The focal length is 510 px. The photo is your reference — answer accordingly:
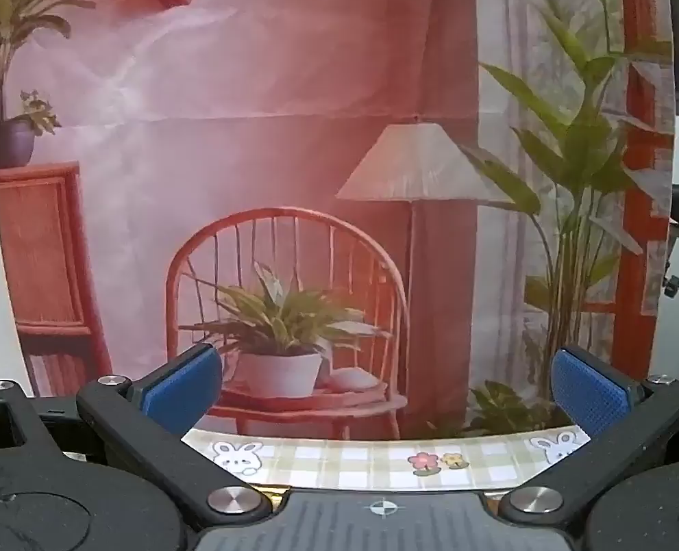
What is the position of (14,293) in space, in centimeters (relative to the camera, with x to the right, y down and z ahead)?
(-61.0, 4.8, 82.3)

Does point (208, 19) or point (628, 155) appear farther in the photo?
point (628, 155)

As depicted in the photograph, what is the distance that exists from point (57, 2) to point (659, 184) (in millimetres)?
1110

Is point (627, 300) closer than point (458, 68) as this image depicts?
No

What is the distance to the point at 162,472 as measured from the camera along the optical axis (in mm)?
71

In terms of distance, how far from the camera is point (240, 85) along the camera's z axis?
739mm

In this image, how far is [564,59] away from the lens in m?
0.726

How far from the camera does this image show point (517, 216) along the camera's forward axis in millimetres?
802

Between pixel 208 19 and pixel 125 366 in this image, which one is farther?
pixel 125 366

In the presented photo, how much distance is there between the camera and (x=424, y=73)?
2.409ft

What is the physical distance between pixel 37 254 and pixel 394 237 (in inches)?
24.71

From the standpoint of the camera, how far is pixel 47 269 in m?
0.809

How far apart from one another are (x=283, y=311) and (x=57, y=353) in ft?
1.470

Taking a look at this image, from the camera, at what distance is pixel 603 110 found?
2.460ft

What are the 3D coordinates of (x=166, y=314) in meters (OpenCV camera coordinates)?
(-0.295, 0.070, 0.843)

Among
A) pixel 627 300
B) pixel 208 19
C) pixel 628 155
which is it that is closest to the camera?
pixel 208 19

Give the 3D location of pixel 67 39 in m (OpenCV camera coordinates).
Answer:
(-0.465, -0.378, 0.704)

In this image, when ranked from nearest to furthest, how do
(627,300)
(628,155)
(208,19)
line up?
1. (208,19)
2. (628,155)
3. (627,300)

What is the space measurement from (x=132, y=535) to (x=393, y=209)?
0.762 m

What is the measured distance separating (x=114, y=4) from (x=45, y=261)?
17.85 inches

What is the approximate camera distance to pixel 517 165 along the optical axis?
2.552 feet

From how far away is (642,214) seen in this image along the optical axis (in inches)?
31.55

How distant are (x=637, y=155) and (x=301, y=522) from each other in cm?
91.4
